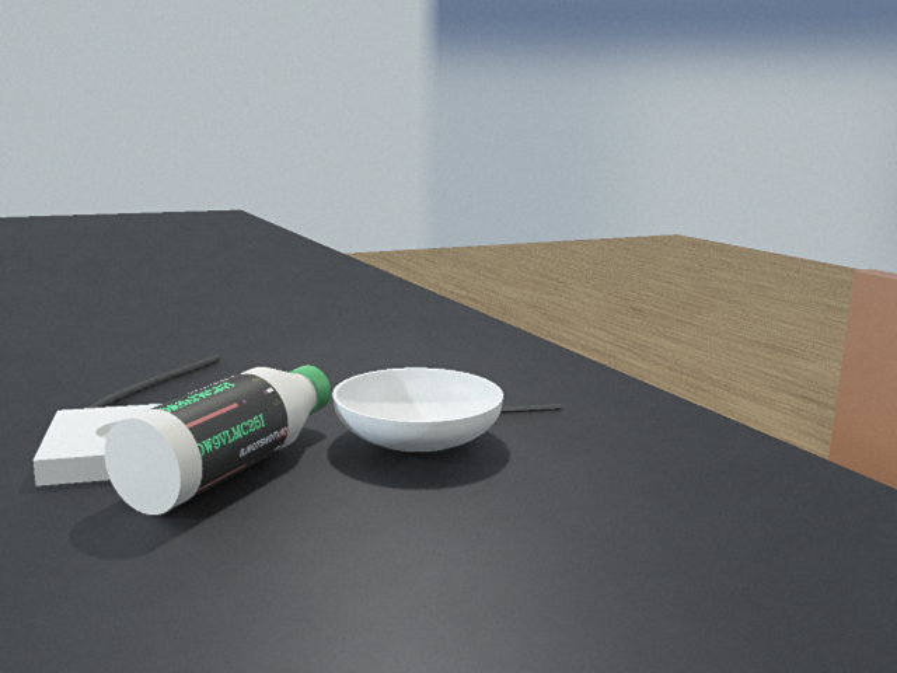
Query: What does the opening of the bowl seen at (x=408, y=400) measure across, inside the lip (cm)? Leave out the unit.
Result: 10.0
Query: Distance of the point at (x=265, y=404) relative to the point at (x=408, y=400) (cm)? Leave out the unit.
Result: 12.2
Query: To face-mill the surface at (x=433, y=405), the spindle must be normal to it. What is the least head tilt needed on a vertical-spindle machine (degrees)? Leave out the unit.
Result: 33
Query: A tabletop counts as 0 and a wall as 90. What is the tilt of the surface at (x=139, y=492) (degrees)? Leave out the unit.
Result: 90
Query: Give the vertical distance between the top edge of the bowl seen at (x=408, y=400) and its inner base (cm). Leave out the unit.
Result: 2.8
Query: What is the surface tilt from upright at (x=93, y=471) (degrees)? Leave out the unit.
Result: 0
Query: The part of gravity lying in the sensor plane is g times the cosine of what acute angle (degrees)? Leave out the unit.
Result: 15
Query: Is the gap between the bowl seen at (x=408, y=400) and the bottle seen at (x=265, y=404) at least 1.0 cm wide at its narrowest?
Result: no
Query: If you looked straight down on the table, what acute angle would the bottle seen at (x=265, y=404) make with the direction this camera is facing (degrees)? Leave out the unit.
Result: 26
